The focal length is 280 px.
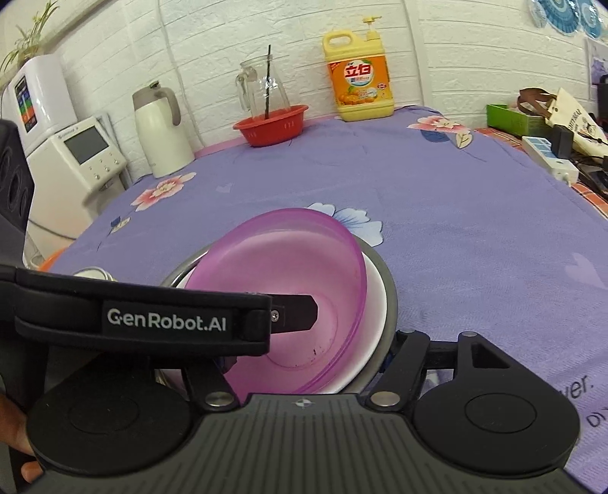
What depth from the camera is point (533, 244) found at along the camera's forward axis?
6.83 inches

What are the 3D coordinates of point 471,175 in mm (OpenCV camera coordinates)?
(191, -84, 281)

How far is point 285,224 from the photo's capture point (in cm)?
13.7

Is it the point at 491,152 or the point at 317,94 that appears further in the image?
the point at 317,94

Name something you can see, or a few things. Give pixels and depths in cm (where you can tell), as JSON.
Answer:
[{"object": "kettle", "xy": [162, 131], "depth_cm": 60.6}, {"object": "detergent bottle", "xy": [359, 89], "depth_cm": 57.2}, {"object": "red basket", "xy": [272, 124], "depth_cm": 55.4}, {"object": "purple bowl", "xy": [289, 274], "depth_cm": 13.8}, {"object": "white bowl", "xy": [374, 300]}]

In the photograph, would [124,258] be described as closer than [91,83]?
Yes

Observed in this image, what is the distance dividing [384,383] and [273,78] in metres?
0.64

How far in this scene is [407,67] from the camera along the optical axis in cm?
62.0

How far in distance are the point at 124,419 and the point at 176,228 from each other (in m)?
0.35

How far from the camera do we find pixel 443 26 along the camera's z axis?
529 millimetres

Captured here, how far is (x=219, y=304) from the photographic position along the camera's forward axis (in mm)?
71

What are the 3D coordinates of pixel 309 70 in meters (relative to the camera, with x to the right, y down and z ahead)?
(0.011, -0.464, 0.640)

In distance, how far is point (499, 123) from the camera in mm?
617

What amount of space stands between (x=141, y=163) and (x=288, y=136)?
0.53m

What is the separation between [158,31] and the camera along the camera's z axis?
53.9 cm

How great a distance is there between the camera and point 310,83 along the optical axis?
660 millimetres

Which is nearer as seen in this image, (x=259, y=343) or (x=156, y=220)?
(x=259, y=343)

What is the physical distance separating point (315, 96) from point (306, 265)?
2.252 ft
